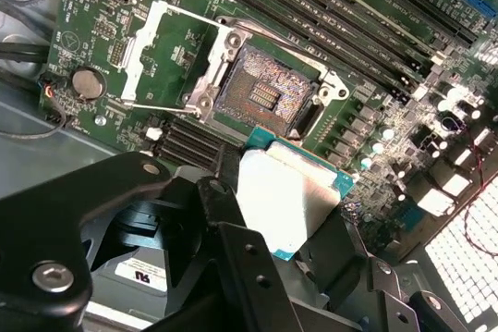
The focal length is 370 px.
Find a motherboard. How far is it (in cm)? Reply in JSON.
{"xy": [375, 81], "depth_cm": 25.3}
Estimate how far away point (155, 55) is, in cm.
24.7
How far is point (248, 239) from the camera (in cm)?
9.1
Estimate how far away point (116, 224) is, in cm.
10.1
